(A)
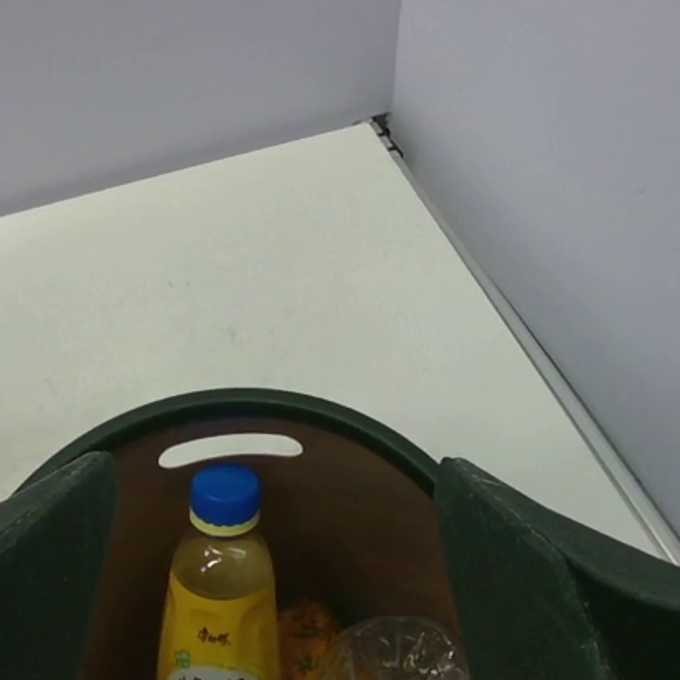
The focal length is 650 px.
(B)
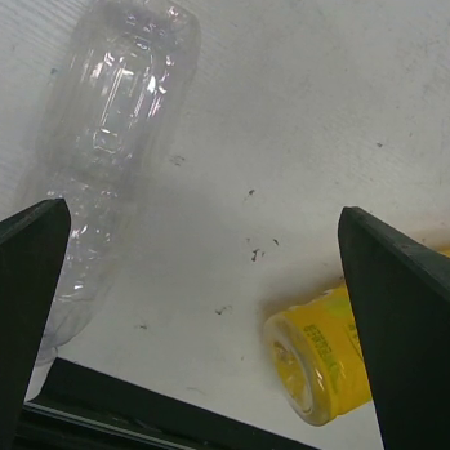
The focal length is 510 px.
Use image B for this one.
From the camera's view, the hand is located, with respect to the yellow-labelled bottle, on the left.
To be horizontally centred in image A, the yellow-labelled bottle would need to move right.
